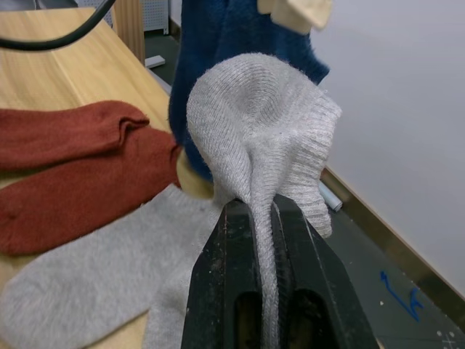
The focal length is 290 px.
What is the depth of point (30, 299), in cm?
20.1
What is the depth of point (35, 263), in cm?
21.3
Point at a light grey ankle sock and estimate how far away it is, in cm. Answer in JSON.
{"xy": [92, 283], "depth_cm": 22.0}
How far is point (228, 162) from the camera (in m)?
0.095
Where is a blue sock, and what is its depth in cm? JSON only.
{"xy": [221, 29], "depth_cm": 16.0}
